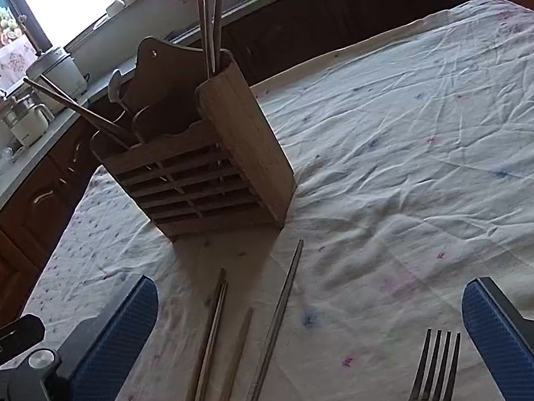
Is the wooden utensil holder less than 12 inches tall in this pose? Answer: yes
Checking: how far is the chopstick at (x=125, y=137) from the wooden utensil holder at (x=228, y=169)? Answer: Around 5 inches, point to point.
